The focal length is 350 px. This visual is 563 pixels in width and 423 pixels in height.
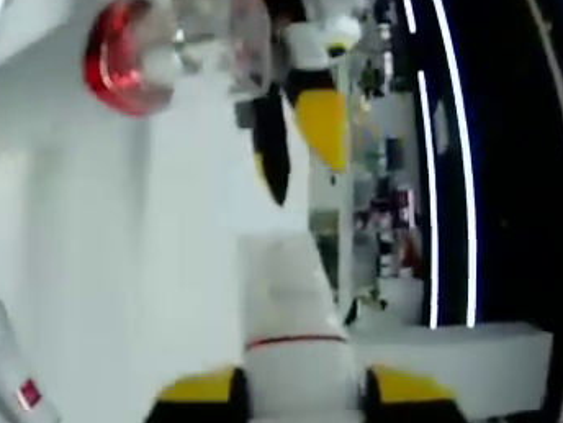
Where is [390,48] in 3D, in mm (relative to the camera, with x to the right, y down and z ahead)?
(1705, -2638, 4848)

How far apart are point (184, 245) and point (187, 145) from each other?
0.366 ft

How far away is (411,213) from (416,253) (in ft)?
2.516

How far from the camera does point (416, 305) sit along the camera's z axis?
527.5 cm

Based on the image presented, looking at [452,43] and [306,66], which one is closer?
[306,66]

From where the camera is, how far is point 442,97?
4780mm

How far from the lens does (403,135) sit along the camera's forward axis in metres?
5.158

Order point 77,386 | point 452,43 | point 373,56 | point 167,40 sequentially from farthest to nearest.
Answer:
point 373,56, point 452,43, point 77,386, point 167,40

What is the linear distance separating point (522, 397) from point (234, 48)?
3302mm

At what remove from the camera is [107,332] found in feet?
0.766

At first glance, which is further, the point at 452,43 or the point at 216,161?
the point at 452,43

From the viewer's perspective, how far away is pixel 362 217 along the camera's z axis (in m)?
4.807

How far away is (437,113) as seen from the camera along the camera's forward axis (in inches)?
192.60

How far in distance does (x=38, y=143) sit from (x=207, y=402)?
0.194 metres

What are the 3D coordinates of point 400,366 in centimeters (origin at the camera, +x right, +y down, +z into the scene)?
(92.9, 123.0, 239.6)

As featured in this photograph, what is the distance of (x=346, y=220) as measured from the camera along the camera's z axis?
253.6 centimetres

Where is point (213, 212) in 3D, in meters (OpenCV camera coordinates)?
(-0.088, 0.001, 0.437)

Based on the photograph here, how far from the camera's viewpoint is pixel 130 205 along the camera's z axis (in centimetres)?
27.6

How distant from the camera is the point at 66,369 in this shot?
184 millimetres

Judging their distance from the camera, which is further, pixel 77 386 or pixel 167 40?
pixel 77 386

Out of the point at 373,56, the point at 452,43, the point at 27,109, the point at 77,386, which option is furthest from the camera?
the point at 373,56

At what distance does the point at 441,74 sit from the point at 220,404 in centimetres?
555.7

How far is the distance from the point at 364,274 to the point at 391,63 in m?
3.457
